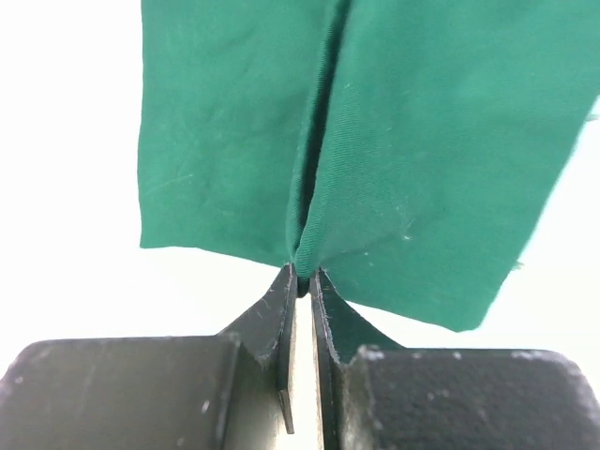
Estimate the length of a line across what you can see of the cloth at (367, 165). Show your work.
Physical size ≈ 25.9 cm
Opposite edges: (139, 165), (563, 165)
Size in pixels = 563 - 139 = 424 px
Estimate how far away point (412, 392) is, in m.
0.031
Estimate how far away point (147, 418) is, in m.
0.030
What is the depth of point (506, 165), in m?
0.210
